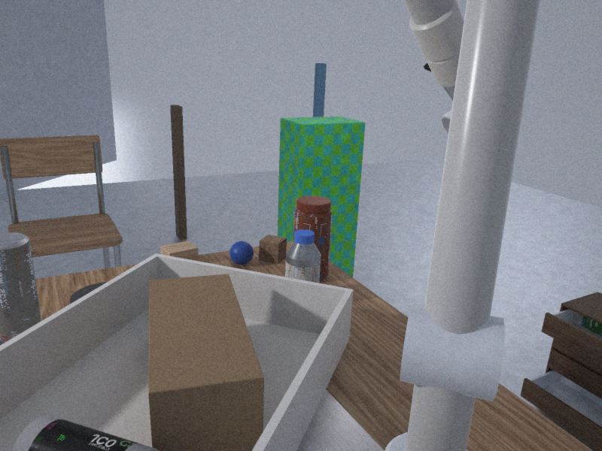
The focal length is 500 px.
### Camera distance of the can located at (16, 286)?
Its depth is about 61.5 cm.

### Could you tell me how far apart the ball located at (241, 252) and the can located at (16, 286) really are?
Straight line: 35.9 cm.

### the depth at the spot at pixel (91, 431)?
The depth is 42.5 cm.

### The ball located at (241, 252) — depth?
87.7 cm from the camera.

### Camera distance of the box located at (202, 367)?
The box located at (202, 367) sits about 46.0 cm away.

